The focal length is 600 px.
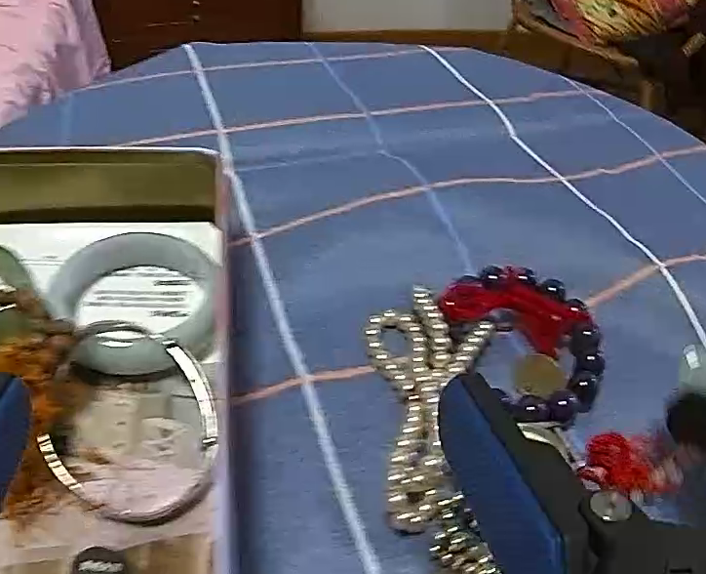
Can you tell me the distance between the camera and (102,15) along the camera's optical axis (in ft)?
4.16

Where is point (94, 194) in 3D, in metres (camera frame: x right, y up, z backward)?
(-0.118, 0.041, -0.255)

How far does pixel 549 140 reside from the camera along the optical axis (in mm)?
364

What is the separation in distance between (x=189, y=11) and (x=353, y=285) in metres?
1.32

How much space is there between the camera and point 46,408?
173 mm

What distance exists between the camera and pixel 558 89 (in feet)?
1.37

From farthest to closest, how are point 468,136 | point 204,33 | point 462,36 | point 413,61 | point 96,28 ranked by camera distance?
point 462,36
point 204,33
point 96,28
point 413,61
point 468,136

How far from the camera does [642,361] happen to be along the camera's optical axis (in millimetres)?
241

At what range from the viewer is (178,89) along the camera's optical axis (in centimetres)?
36.5

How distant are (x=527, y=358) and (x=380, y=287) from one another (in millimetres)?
70

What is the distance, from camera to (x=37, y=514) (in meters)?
0.16

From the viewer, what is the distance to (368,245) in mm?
279

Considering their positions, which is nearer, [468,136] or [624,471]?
[624,471]

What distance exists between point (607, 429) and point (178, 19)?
1.42 meters

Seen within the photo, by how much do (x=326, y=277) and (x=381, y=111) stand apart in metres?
0.15

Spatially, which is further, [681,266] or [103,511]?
[681,266]

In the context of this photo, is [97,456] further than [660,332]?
No

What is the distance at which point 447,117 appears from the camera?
37.0 centimetres

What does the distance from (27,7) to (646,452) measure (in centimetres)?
123.5

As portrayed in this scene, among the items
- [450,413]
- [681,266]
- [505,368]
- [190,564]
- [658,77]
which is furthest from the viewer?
[658,77]

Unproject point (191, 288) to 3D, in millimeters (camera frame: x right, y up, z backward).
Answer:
(-69, -1, -251)

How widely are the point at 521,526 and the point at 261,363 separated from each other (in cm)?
15.7

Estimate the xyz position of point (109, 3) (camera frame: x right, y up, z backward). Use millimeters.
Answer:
(-572, 686, -1252)
